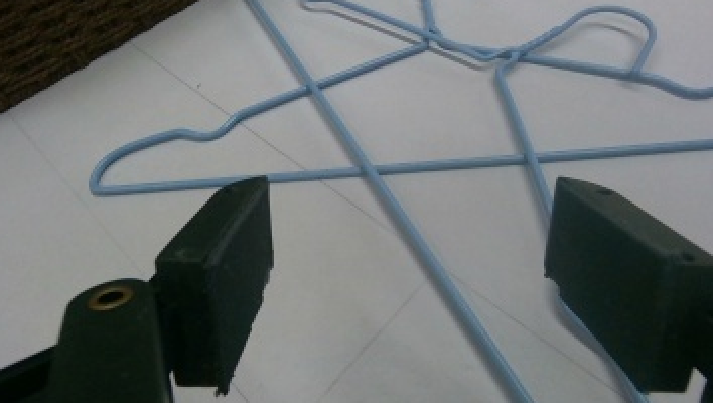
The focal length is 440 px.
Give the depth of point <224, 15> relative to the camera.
0.331 metres
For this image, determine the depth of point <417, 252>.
0.199 metres
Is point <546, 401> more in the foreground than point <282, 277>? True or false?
True
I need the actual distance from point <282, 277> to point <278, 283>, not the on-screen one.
0.003 metres
